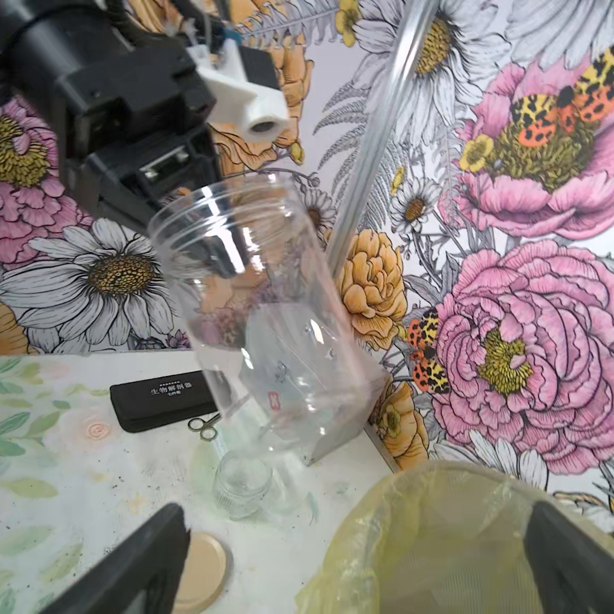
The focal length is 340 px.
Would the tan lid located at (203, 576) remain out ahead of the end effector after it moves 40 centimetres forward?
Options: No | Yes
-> No
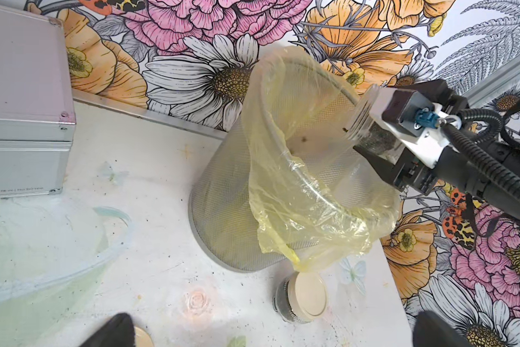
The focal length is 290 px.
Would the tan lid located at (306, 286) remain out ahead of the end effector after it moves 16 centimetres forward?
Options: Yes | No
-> Yes
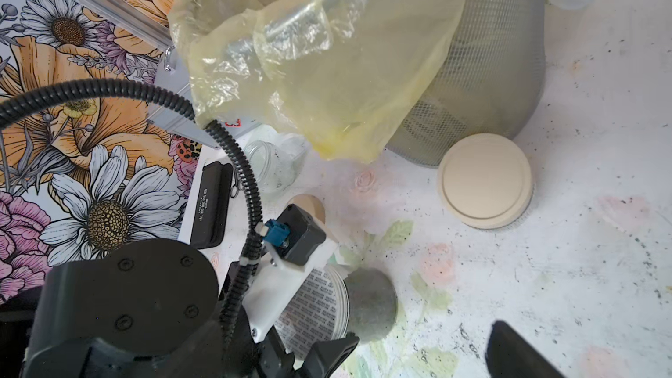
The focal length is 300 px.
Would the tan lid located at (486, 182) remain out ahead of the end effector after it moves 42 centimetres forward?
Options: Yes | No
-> No
